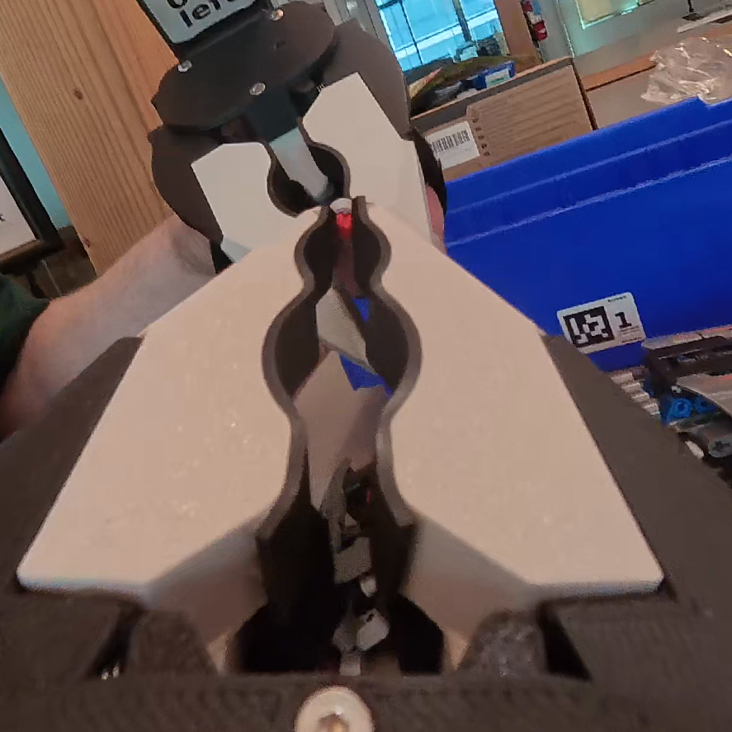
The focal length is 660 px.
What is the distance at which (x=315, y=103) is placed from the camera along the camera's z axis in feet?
0.695

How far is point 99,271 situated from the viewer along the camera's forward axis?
744 millimetres

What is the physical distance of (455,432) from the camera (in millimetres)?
82

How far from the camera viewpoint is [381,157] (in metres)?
0.193

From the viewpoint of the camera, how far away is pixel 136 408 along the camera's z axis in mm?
84

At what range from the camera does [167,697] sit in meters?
0.055

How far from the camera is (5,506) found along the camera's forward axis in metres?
0.072

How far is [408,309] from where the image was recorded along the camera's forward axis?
0.329 feet

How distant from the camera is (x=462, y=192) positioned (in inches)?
21.60
